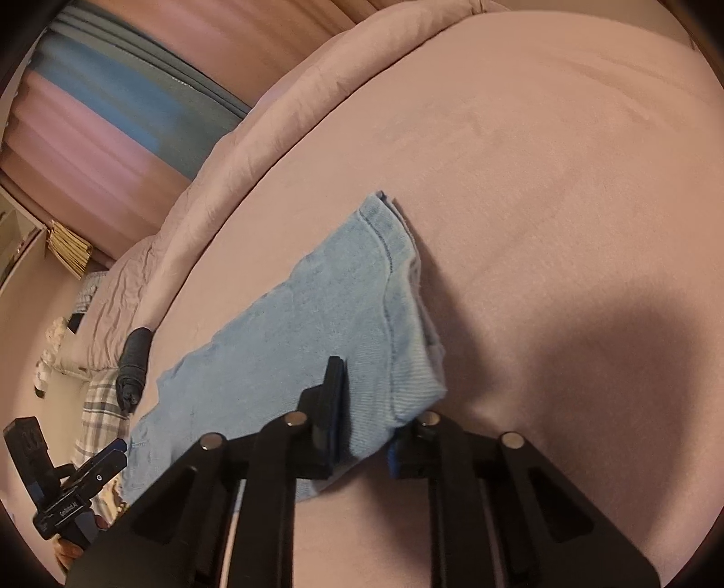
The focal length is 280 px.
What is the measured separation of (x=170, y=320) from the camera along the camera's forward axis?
23.41 inches

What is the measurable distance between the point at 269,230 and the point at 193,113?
112.3 centimetres

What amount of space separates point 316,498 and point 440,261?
0.170 meters

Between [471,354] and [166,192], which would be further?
[166,192]

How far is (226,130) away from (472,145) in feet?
3.958

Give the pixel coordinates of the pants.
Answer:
[294, 334]

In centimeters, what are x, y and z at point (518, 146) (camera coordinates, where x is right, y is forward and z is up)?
(11.0, 15.9, 10.8)

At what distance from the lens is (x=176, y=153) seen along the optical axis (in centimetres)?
101.6

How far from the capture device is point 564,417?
0.285 feet

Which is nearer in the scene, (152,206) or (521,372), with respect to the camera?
(521,372)

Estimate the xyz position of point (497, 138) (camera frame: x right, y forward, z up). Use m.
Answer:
(0.102, 0.174, 0.122)

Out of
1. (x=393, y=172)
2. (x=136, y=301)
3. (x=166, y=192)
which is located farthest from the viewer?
(x=166, y=192)

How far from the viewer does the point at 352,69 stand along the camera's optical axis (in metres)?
0.403

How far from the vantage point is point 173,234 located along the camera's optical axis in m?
0.935

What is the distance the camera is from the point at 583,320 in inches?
3.85

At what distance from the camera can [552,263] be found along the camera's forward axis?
118 mm

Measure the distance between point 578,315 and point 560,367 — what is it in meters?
0.025

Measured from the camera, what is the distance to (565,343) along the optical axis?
0.100 m
